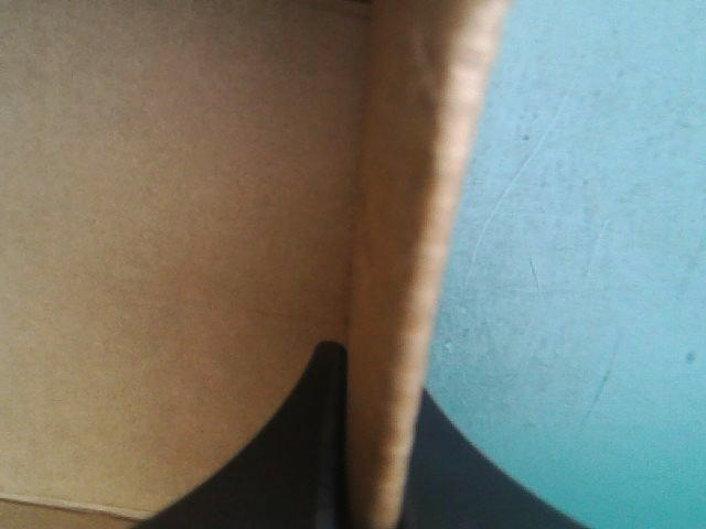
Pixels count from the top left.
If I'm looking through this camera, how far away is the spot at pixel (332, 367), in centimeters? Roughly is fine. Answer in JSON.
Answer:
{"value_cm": 10}
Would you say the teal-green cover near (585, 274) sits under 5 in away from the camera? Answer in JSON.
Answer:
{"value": false}
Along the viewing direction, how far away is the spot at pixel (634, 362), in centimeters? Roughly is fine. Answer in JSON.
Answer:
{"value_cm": 23}
